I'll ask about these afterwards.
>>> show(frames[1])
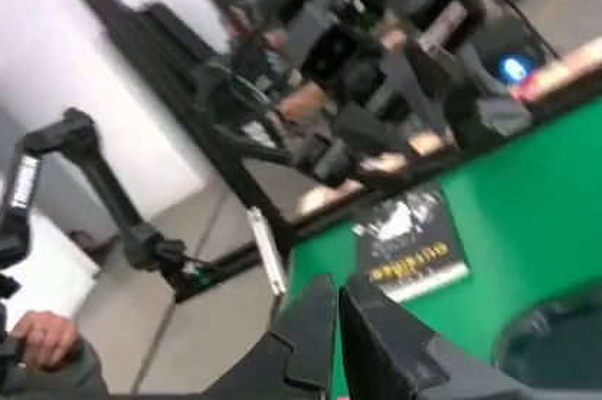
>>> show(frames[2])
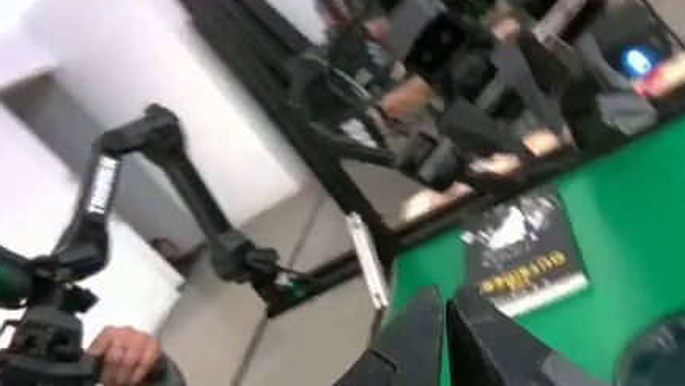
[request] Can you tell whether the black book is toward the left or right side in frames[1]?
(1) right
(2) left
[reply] (1)
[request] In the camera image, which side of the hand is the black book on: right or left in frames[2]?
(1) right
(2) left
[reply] (1)
